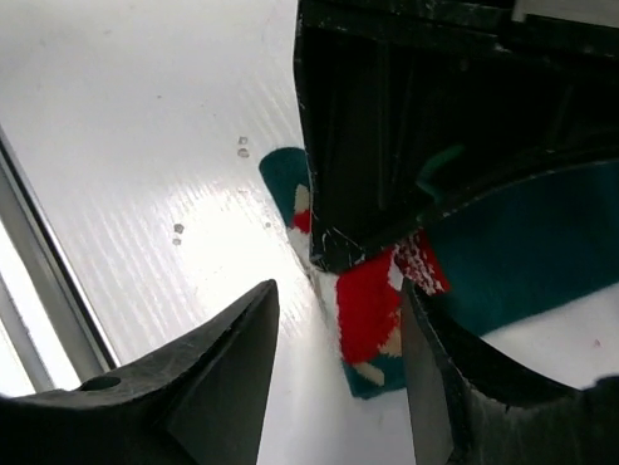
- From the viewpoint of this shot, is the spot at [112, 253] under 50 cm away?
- Yes.
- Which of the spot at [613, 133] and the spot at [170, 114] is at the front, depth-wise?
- The spot at [613, 133], it seems.
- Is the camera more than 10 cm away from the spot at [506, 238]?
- Yes.
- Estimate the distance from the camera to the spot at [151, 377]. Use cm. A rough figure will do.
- It's roughly 8 cm from the lens.
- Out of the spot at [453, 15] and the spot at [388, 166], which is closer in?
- The spot at [453, 15] is closer.
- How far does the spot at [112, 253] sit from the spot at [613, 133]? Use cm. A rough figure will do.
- 18 cm
